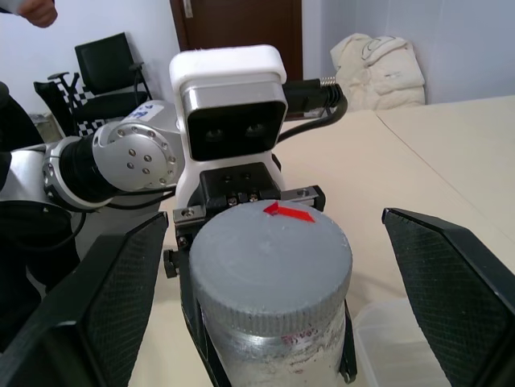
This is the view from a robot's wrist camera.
Jaw opening for the grey ribbed lid?
Answer: 1.7 inches.
how far away is the grey ribbed lid from the camera in this shot
Answer: 3.2 inches.
